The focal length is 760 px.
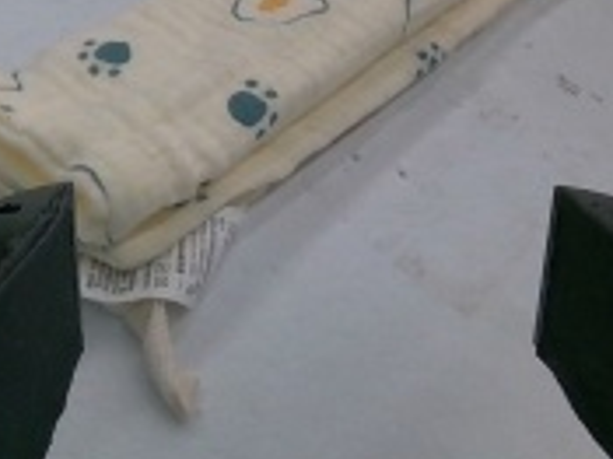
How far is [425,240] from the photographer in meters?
0.213

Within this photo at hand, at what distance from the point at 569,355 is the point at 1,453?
0.068 metres

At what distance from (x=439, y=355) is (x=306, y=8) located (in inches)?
4.09

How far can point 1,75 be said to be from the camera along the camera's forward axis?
18.7 centimetres

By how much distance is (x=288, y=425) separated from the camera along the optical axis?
0.175m

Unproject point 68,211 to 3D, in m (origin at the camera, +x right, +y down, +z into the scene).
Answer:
(-0.031, -0.002, 0.096)

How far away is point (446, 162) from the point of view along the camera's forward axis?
230 millimetres

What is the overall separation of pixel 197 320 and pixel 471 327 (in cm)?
6.9

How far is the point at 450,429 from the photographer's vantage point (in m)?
0.181

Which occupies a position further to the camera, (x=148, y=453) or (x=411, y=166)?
(x=411, y=166)

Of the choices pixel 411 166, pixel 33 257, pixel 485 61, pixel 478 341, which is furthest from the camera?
pixel 485 61

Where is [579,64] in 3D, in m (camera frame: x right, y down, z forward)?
(0.093, -0.057, 0.267)

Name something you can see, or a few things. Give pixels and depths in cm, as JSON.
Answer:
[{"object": "cloth", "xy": [302, 43], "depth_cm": 20.9}]

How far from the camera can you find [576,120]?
0.249m

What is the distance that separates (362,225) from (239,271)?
0.038 meters

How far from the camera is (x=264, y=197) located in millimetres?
212

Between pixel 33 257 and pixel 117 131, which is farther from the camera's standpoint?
pixel 117 131

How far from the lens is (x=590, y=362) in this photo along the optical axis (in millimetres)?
95
